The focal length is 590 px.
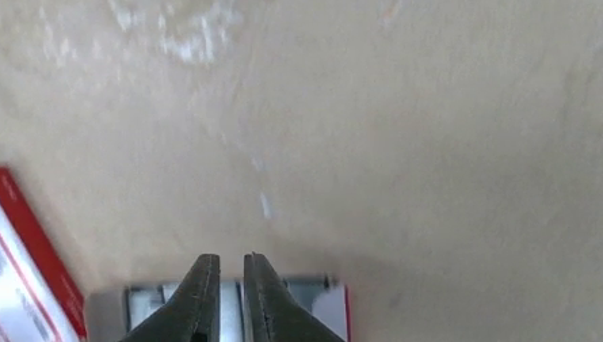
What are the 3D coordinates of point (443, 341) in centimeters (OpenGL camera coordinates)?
(4.7, -5.7, -19.9)

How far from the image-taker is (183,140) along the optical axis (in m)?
0.195

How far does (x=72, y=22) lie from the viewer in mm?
192

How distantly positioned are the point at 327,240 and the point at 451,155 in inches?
1.90

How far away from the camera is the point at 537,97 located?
0.194m

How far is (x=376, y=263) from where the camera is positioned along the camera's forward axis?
197mm

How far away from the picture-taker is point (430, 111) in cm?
19.4

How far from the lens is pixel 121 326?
7.40 inches

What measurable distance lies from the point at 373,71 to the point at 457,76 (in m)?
0.026

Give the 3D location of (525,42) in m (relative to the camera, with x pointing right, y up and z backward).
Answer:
(0.068, 0.039, -0.193)

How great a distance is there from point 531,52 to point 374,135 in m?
0.054

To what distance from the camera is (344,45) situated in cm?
19.3

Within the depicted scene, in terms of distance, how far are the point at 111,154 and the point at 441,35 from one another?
113 mm

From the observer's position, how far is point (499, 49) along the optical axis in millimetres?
193

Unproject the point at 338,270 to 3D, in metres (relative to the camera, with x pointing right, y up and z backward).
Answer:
(0.012, -0.033, -0.197)

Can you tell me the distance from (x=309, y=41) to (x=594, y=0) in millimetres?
87

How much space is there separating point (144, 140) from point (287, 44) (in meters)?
0.057

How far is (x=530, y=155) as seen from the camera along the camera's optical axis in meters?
0.195
